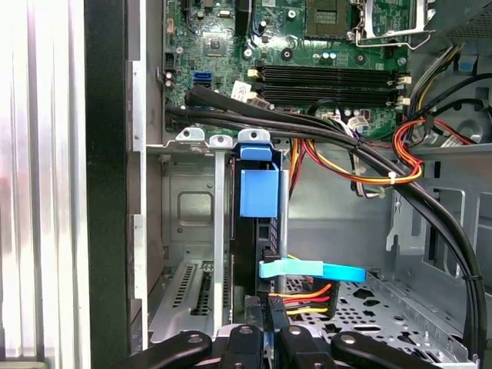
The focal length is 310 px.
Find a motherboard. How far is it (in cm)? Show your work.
Location: (290, 49)
Edge pixels: (163, 35), (401, 73)
Size in the image = √((401 − 163)² + (73 − 35)²) = 241 px
True size ≈ 23.5 cm
Distance from the camera = focal length × true size / size in the image = 310 × 23.5 / 241 = 30.2 cm
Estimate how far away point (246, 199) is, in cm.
16.7
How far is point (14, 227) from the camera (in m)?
0.31
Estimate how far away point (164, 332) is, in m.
0.18
